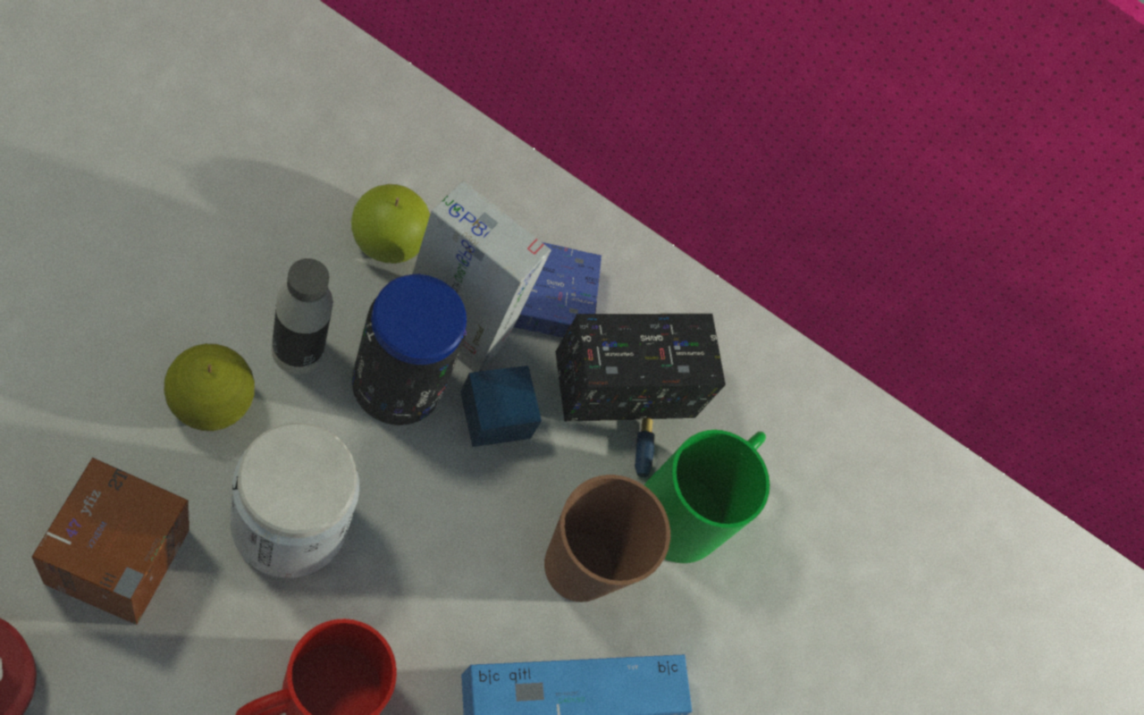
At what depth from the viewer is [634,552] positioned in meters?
1.010

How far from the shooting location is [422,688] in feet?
3.191

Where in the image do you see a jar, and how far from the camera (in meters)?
(293, 500), 0.890 meters

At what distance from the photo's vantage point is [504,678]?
37.40 inches

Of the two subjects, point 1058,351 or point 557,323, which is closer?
point 557,323

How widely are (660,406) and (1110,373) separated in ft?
1.606

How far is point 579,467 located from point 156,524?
1.142 feet

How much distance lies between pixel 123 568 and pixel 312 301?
0.229 m

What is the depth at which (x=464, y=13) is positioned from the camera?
1.387 m

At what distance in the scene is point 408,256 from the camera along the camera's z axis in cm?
108.5

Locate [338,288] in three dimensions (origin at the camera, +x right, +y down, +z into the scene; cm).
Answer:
(-19.8, -5.9, 109.1)

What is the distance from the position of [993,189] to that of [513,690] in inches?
24.61

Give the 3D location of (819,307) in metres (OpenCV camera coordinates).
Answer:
(0.276, -0.056, 1.434)

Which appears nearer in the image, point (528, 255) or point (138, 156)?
point (528, 255)

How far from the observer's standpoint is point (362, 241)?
1.073 meters

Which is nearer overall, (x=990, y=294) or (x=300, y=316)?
(x=300, y=316)

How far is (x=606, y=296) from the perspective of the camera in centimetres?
115.4

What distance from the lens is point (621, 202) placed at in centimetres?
148.6

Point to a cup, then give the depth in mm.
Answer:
(606,538), 1044 mm
